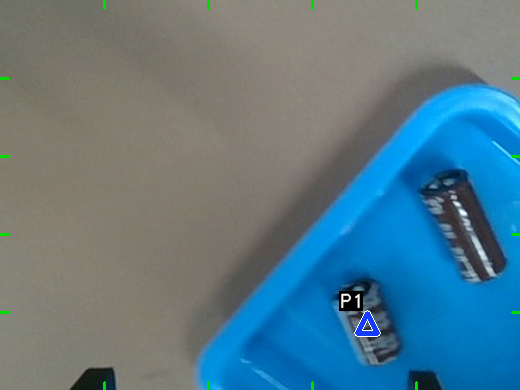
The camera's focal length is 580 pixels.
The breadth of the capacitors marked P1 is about 0.027 m.
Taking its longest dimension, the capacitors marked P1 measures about 0.052 m.
